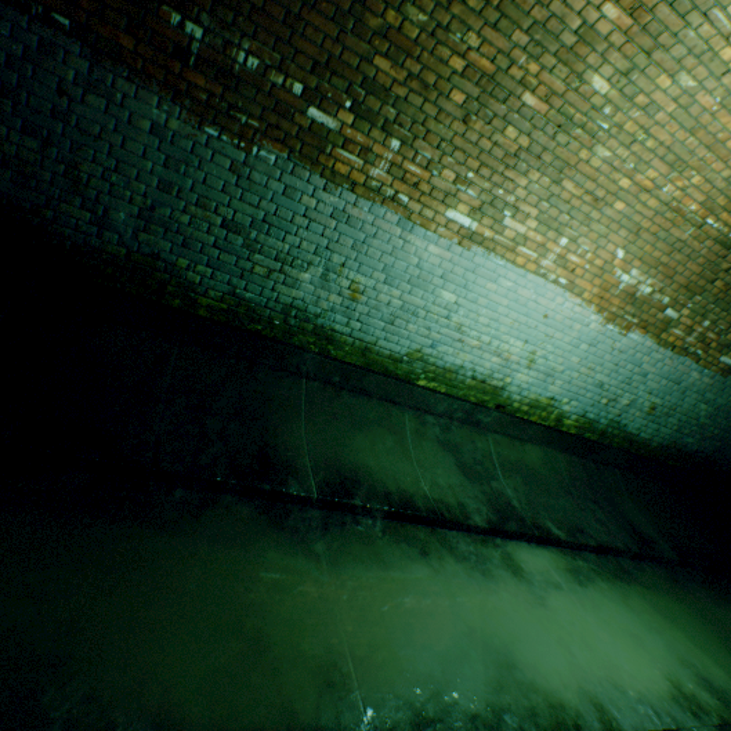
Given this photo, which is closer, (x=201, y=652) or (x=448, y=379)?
(x=201, y=652)

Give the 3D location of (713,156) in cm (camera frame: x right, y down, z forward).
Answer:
(329, -199, 429)

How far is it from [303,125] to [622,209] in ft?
11.2

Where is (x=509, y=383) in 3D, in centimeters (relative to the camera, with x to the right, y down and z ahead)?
(176, 21, 559)

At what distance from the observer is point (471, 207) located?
429 cm

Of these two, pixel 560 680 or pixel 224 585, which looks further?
pixel 560 680

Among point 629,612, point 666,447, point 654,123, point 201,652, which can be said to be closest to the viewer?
point 201,652

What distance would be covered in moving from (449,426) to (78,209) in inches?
167

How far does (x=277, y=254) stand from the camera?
13.0 feet

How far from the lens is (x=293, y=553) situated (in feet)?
10.0

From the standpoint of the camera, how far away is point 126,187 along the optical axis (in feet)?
11.0

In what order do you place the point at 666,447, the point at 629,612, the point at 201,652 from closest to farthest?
the point at 201,652
the point at 629,612
the point at 666,447

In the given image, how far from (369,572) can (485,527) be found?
5.12 ft

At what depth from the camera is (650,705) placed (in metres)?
3.45

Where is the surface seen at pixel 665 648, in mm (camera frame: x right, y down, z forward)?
(2639, 2494, 4176)

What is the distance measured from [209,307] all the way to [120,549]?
220 cm

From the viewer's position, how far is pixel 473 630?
127 inches

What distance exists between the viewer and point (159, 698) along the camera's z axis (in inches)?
77.5

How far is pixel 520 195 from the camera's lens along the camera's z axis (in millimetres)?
4350

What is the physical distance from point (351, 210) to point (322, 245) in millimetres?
407

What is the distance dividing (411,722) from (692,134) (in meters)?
5.11

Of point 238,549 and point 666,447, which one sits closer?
point 238,549

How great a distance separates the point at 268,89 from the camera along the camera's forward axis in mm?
3299
